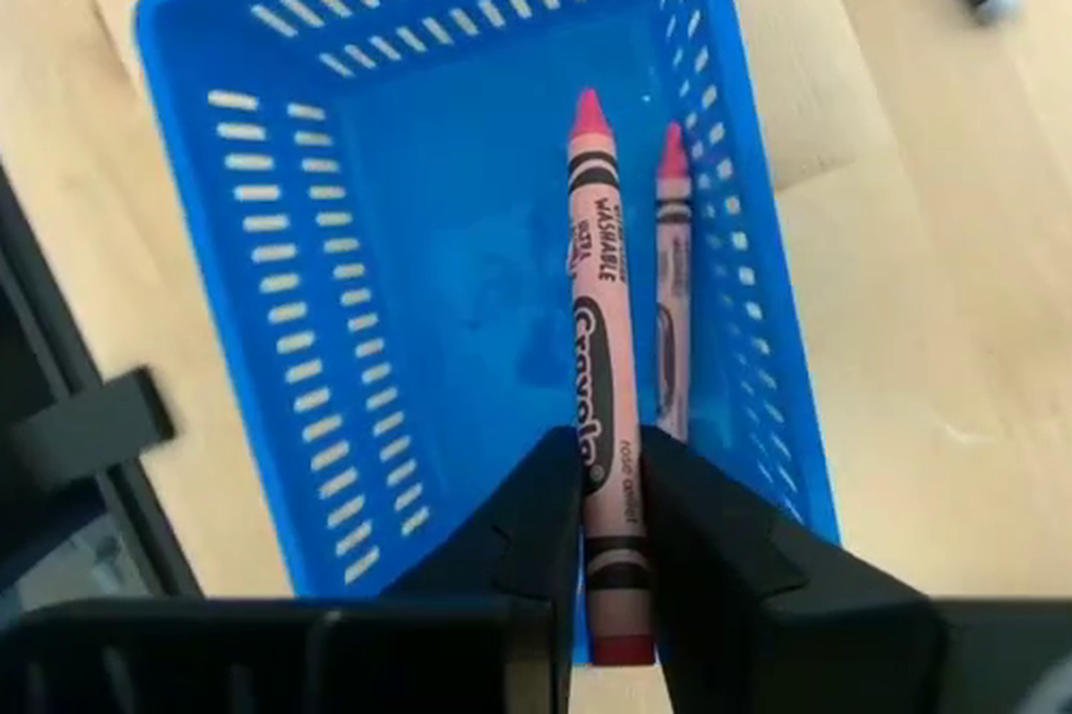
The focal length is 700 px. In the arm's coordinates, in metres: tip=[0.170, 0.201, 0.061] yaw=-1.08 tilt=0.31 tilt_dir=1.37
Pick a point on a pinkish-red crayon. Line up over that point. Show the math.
Pinkish-red crayon: at (594, 264)
Spot straight below the gripper: (615, 450)
Offset right in the image ≈ -0.004 m
Offset up in the image ≈ 0.029 m
Image right, in the arm's axes = (cos(yaw), sin(yaw)) = (cos(-1.08), sin(-1.08)) = (0.471, -0.882)
Image up, in the arm's axes = (-sin(yaw), cos(yaw)) = (0.882, 0.471)
Move = offset right * image right + offset up * image up = -0.004 * (0.471, -0.882) + 0.029 * (0.882, 0.471) = (0.024, 0.017) m
Goal = tip + move = (0.170, 0.201) + (0.024, 0.017) = (0.194, 0.218) m
Distance to move = sqrt(0.024^2 + 0.017^2) = 0.029 m
Lined up already (within 0.02 m)? 0.029 >= 0.02, so no
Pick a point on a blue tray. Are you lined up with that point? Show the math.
Blue tray: at (361, 307)
Spot straight below the gripper: (615, 450)
Offset right in the image ≈ -0.077 m
Offset up in the image ≈ 0.013 m
Image right, in the arm's axes = (cos(yaw), sin(yaw)) = (cos(-1.08), sin(-1.08)) = (0.471, -0.882)
Image up, in the arm's axes = (-sin(yaw), cos(yaw)) = (0.882, 0.471)
Move = offset right * image right + offset up * image up = -0.077 * (0.471, -0.882) + 0.013 * (0.882, 0.471) = (-0.025, 0.074) m
Goal = tip + move = (0.170, 0.201) + (-0.025, 0.074) = (0.145, 0.275) m
Distance to move = sqrt((-0.025)^2 + 0.074^2) = 0.078 m
Lined up (within 0.02 m)? 0.078 >= 0.02, so no
